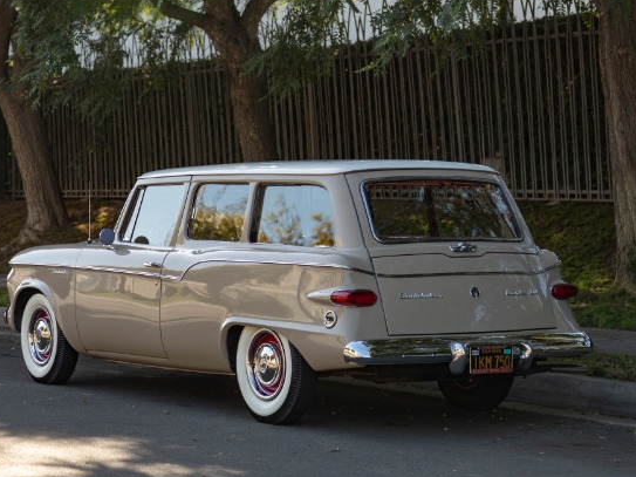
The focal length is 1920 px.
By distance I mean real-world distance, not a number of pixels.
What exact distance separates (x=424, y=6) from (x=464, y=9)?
1.84 m

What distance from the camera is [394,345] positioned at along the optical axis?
11457 mm

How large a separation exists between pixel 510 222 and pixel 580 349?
1.03 meters

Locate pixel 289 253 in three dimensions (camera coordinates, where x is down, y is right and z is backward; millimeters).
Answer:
(96, -178, -12135)

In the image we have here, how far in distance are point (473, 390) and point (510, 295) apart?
4.07 ft

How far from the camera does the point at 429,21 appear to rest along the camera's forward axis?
17.4 m

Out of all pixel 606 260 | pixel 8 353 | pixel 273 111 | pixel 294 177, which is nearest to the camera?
pixel 294 177

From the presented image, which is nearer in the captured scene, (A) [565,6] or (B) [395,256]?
(B) [395,256]

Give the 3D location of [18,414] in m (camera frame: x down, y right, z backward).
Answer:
(1.19, -2.02, -12.96)

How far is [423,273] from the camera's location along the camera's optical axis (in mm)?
11792

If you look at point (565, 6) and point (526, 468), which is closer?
point (526, 468)

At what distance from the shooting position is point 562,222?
23922 millimetres

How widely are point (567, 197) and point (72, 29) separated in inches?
259

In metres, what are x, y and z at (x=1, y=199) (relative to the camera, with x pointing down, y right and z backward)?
(-0.79, -6.49, -39.43)

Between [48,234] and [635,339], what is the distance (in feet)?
57.4

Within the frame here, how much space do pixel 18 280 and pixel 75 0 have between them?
636 centimetres

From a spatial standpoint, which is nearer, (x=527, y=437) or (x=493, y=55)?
(x=527, y=437)

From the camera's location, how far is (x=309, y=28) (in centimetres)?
2309

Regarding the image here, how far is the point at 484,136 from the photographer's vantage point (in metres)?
25.7

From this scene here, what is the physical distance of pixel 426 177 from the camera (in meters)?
12.5

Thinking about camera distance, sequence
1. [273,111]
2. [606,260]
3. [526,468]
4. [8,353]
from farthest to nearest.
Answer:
[273,111]
[606,260]
[8,353]
[526,468]

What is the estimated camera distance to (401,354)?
11.4m

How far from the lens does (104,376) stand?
51.7 ft
